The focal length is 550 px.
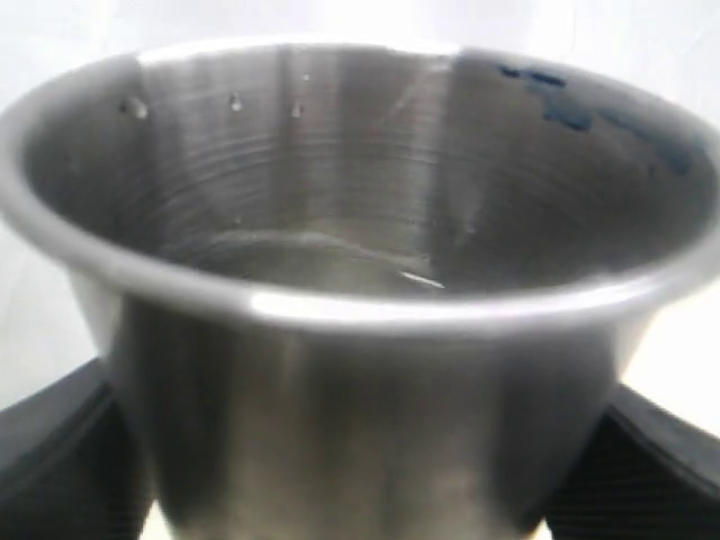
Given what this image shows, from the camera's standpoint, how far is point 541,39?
0.359 meters

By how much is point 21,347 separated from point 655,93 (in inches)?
18.66

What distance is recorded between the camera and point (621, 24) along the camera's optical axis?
1.310 ft

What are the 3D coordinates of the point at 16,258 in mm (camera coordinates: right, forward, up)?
(-164, 268, -6)

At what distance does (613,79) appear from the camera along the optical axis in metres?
0.421

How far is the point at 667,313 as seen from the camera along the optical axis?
463 mm

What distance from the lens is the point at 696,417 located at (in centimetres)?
35.9

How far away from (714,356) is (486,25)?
29.8 centimetres

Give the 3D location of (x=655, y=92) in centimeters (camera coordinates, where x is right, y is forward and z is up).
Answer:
(23.9, 45.0, 12.2)

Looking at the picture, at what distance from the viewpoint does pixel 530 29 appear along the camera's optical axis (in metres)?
0.350

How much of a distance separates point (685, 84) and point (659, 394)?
0.257 metres

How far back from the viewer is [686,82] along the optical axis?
1.513 ft

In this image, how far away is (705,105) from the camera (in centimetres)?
48.7

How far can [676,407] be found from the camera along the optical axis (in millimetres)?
366

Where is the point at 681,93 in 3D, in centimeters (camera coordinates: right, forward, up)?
(26.9, 46.5, 12.5)
